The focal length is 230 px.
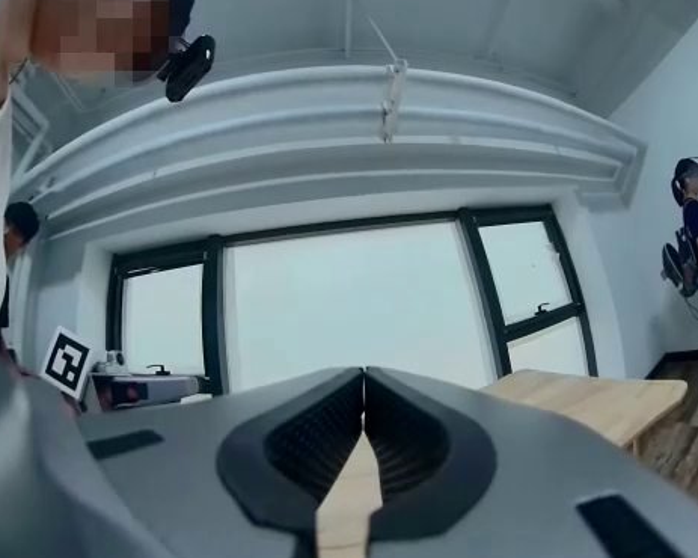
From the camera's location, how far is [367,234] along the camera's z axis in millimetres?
1483

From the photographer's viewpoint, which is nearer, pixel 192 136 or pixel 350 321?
pixel 192 136

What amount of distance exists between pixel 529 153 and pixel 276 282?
1.943m

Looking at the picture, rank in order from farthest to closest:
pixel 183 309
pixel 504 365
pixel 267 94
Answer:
pixel 183 309 → pixel 504 365 → pixel 267 94

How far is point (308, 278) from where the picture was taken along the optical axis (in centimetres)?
140.8

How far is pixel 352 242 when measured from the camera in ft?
4.818

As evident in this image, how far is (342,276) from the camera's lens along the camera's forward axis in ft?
4.641

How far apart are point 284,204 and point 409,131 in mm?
742

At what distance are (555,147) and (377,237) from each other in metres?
1.479

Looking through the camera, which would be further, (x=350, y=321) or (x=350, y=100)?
(x=350, y=321)

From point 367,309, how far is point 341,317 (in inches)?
6.32

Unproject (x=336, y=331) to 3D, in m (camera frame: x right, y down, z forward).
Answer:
(-0.073, 0.309, 1.340)

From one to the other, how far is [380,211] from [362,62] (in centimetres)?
124.1

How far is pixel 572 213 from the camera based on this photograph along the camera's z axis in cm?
126.9

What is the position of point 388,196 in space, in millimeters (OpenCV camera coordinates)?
(215, -458, 1198)

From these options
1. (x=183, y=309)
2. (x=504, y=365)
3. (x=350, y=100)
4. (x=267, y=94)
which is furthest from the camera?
(x=183, y=309)

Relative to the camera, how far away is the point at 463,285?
4.640 ft

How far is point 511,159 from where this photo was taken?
123.5 centimetres

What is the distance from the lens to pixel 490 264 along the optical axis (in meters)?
1.415

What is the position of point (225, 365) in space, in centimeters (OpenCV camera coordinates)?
(-72.6, 51.4, 123.4)

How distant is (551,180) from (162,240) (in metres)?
2.798

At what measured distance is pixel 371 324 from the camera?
135.1 cm
